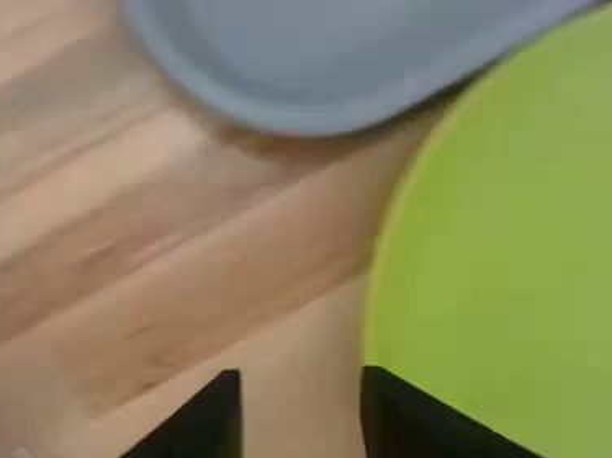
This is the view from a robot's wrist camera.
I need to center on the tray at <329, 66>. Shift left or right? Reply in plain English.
Right.
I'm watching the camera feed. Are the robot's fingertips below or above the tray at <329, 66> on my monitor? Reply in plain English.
The robot's fingertips appear below the tray at <329, 66> in the photo.
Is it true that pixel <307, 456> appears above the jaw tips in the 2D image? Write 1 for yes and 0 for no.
0.
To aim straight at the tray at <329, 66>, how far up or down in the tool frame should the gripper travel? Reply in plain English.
Offset is 7.1 cm up.
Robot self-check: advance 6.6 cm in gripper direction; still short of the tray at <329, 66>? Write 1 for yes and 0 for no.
1
